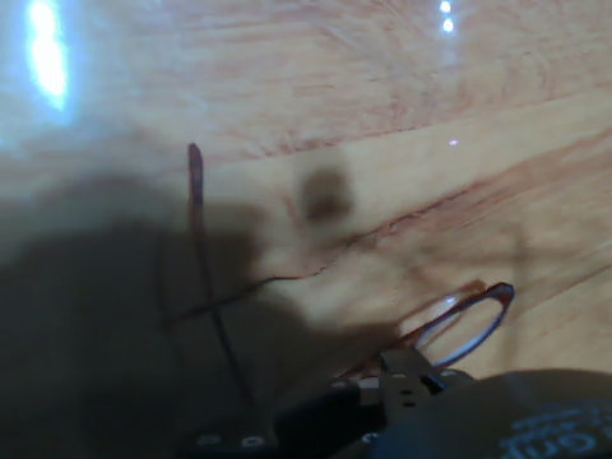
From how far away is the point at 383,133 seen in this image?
0.854ft

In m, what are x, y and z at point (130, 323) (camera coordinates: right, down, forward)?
(-0.070, 0.037, 0.229)

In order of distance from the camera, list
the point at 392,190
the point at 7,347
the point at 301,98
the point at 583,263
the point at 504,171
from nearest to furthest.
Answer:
the point at 7,347 → the point at 301,98 → the point at 392,190 → the point at 504,171 → the point at 583,263

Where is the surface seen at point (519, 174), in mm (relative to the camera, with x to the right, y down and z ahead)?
(108, -28, 294)

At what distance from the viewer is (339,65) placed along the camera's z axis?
9.76 inches

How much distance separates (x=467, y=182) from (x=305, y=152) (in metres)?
0.087

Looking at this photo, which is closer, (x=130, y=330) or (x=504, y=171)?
(x=130, y=330)

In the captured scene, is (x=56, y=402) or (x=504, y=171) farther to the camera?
(x=504, y=171)

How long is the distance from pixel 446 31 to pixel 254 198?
11.8 cm

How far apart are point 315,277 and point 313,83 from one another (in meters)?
0.084

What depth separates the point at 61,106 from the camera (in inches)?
8.24

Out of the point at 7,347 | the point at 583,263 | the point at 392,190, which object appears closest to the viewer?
the point at 7,347

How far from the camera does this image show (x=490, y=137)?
0.283 m

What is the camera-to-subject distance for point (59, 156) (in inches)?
8.30

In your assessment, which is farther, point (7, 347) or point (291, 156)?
point (291, 156)

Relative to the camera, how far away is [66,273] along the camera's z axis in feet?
0.712

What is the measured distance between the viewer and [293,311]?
0.256 metres

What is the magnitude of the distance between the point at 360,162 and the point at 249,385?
0.362 ft

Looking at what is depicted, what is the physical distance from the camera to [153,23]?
21.8 centimetres

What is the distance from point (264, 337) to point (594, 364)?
8.11 inches

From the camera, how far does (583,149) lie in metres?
0.307

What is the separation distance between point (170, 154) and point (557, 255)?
21.2 cm

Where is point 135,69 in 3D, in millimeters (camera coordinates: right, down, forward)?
(-64, -60, 217)
